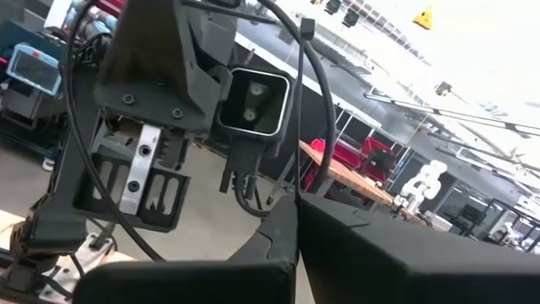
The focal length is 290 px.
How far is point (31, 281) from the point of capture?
0.446 meters

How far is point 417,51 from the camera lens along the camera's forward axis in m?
4.044

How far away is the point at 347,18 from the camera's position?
407.3 cm

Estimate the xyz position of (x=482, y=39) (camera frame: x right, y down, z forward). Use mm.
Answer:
(2468, -1304, 3364)

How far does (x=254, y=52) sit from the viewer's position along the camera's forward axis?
14.723ft

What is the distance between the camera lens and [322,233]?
8.3cm

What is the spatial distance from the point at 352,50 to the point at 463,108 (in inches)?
75.48

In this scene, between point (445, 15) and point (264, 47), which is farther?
point (264, 47)

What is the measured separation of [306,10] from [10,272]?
4382 millimetres

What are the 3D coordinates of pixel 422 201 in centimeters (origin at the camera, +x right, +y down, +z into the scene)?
(155.9, 50.7, 296.4)

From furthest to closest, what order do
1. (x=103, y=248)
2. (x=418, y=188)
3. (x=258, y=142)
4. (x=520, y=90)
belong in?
(x=520, y=90) > (x=418, y=188) > (x=103, y=248) > (x=258, y=142)

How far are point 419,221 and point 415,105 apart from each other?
2440 millimetres

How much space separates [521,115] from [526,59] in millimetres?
1133

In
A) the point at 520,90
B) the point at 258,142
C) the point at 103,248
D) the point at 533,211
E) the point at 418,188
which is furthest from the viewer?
the point at 533,211

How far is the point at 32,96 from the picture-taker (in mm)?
2037

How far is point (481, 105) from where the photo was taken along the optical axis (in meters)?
4.318

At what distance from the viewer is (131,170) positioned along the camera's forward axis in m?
0.162

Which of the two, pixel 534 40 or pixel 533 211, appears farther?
pixel 533 211

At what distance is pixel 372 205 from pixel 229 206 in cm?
158.9

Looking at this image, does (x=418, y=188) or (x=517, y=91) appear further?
(x=517, y=91)

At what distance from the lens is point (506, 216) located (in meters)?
4.474

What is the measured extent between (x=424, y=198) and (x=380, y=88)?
2.429m

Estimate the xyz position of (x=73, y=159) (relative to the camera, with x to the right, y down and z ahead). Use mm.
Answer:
(-302, 11, 441)
